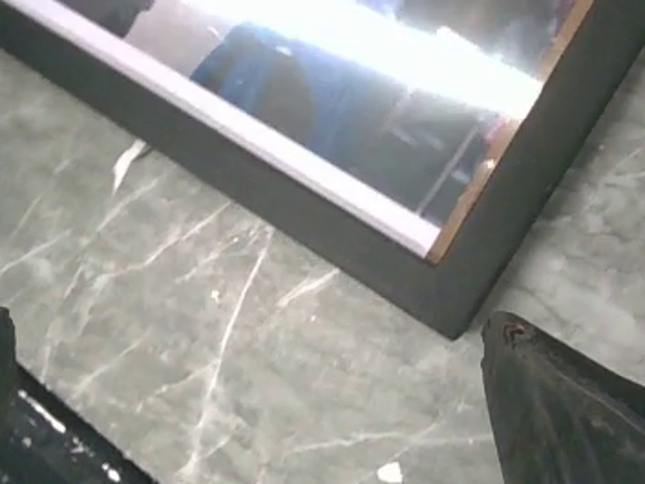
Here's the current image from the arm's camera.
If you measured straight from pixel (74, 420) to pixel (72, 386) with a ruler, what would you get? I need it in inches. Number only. 0.7
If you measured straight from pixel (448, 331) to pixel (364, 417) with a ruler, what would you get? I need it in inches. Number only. 2.3
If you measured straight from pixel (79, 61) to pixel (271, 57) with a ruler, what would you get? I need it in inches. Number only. 3.7
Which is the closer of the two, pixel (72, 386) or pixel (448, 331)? pixel (448, 331)
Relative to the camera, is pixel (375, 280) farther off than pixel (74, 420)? No.
